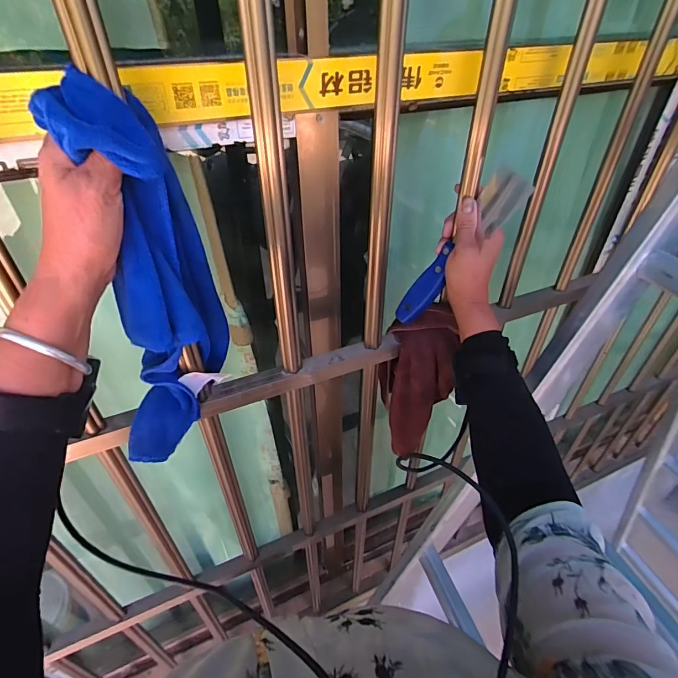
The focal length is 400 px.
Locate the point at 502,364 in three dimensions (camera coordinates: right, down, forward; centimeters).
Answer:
(17.6, 2.7, 43.4)

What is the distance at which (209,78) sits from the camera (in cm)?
35.0

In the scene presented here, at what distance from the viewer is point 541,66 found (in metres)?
0.472

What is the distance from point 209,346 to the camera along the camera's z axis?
17.64 inches

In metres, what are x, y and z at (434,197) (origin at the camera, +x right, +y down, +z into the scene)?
(0.169, -0.251, 0.718)

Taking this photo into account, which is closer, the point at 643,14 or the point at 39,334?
the point at 39,334

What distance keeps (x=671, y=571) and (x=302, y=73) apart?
147.1 centimetres

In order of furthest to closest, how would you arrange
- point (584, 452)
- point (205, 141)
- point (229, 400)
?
point (584, 452), point (229, 400), point (205, 141)

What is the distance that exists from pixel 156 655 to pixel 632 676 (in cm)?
89.9

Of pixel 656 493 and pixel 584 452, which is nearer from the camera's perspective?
pixel 656 493

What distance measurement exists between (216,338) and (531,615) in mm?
387

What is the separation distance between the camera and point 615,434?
4.340ft

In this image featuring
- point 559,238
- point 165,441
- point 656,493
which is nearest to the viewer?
point 165,441

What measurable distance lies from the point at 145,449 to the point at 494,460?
0.368m

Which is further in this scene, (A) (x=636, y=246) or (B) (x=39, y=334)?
(A) (x=636, y=246)

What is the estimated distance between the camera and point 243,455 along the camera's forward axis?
925 mm

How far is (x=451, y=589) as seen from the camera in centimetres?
66.4

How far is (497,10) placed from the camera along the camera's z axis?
1.187 feet

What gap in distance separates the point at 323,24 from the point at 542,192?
1.047 ft

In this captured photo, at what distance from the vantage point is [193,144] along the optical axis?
382 mm

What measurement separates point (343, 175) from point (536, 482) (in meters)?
0.452

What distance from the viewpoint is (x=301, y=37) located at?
375mm

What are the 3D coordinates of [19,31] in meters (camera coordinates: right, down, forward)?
(-0.302, -0.291, 0.382)
